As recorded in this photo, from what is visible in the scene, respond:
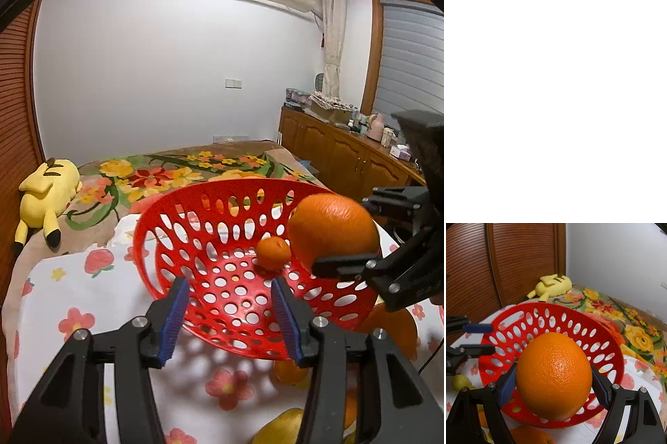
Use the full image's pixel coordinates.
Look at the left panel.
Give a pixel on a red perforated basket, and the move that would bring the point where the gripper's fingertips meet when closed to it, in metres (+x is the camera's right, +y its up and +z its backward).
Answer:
[151, 222], offset (-0.074, 0.038, -0.066)

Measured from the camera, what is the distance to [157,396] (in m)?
0.139

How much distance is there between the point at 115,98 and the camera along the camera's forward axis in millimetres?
1401

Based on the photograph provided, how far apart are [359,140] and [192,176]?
119.2 centimetres

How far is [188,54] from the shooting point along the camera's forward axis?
4.495 feet

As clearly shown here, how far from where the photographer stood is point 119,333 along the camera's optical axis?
65 millimetres

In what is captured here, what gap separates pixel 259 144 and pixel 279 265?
4.271 feet

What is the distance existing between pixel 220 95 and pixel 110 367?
6.760 ft

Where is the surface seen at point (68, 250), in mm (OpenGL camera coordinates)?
(-510, -90, -555)

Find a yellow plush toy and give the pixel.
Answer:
[48, 188]

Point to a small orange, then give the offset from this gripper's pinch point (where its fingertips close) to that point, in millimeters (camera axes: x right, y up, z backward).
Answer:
(273, 254), offset (56, -1, -114)

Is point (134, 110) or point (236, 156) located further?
point (134, 110)

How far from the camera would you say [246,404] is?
0.139 m

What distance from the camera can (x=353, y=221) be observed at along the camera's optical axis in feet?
0.458

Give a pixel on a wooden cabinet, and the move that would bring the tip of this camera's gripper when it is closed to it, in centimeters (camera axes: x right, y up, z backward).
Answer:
(342,153), offset (92.4, 57.2, -124.7)

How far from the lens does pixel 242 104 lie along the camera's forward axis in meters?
1.840

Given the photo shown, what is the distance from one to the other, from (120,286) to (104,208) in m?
0.672

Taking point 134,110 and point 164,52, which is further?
point 134,110

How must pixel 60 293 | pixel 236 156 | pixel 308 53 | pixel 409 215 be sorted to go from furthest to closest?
pixel 308 53, pixel 236 156, pixel 60 293, pixel 409 215

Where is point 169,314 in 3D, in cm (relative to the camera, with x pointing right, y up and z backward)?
(-2.4, -4.0, -8.4)

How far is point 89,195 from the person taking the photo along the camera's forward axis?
81.5 cm
